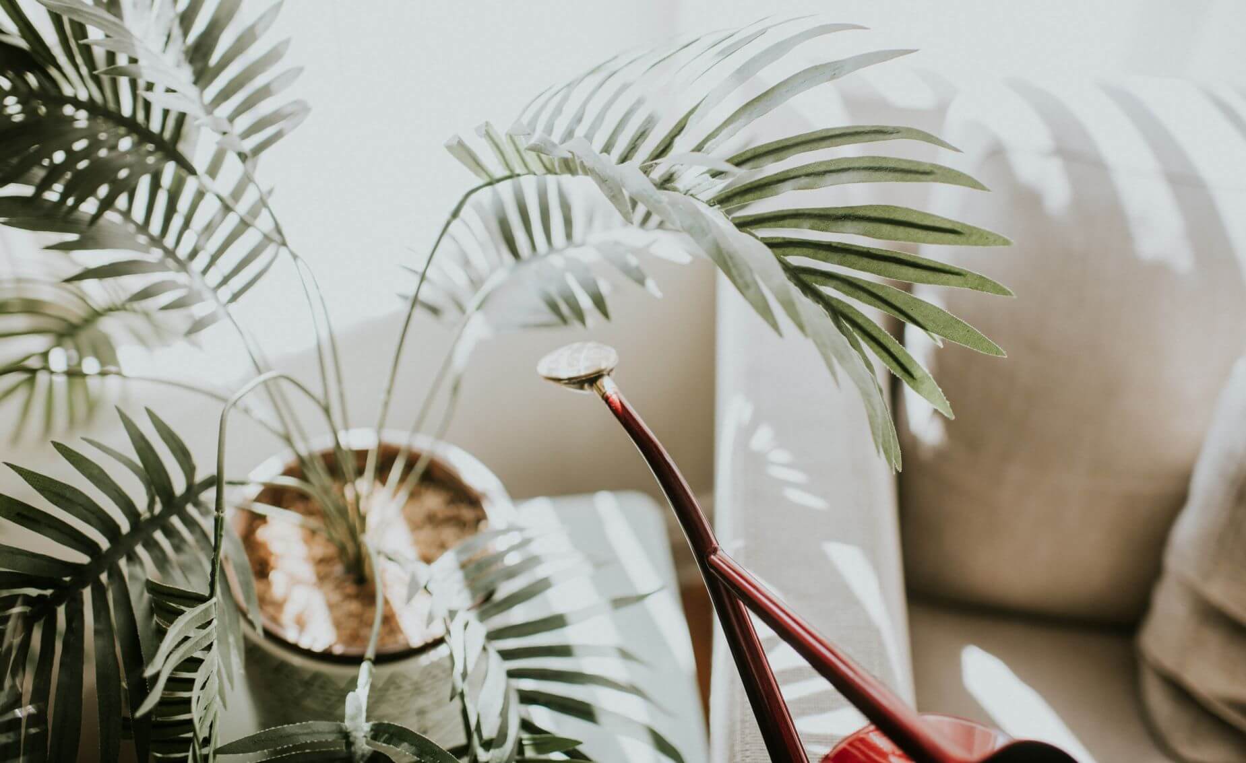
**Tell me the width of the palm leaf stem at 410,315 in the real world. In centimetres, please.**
0.7 cm

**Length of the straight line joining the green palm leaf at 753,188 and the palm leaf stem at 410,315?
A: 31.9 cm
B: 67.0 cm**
A

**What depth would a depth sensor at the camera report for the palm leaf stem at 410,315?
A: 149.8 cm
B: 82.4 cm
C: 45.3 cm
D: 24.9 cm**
B

